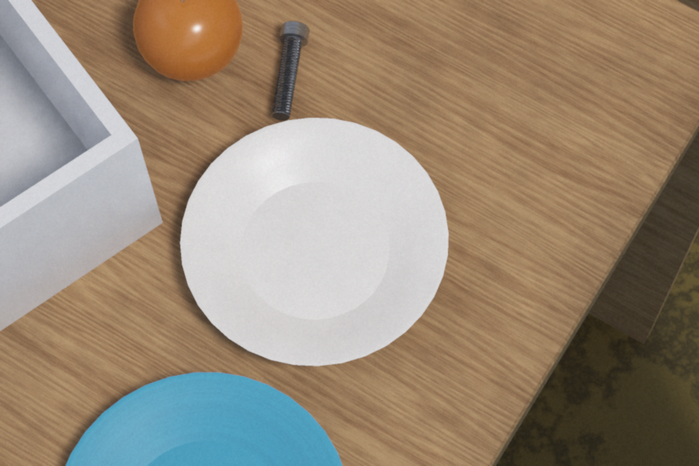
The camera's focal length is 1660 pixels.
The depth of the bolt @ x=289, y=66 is 1059 mm.
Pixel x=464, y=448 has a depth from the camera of 977 mm.
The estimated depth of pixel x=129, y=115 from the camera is 1064 mm.
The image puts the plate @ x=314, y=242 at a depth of 1024 mm.
